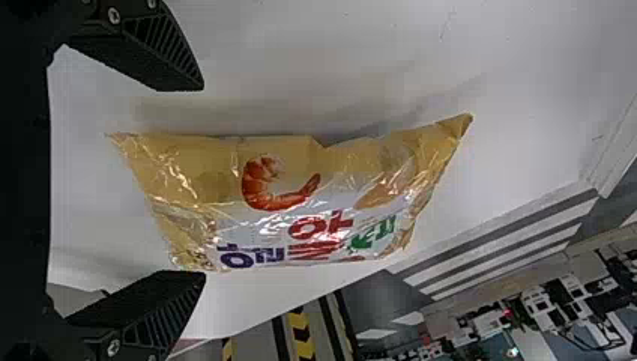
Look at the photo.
- closest to lens, the point at (x=469, y=269) or the point at (x=60, y=106): The point at (x=60, y=106).
- larger camera distance the point at (x=478, y=315) or the point at (x=235, y=331): The point at (x=478, y=315).
- the point at (x=473, y=83) observed depth: 27cm.
- the point at (x=594, y=101) observed depth: 35cm.
- the point at (x=368, y=343) z distance from camera: 837cm.
- measured distance the point at (x=368, y=343) to the point at (x=235, y=331): 870cm.
